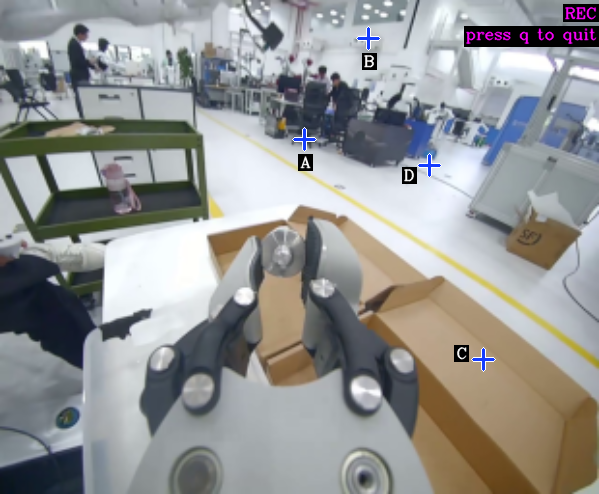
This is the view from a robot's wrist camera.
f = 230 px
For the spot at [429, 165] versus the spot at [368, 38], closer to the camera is the spot at [429, 165].
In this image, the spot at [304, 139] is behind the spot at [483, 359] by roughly 3.7 meters.
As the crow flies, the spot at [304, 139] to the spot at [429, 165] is 2.4 meters.
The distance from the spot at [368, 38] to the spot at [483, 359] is 7.3 meters.
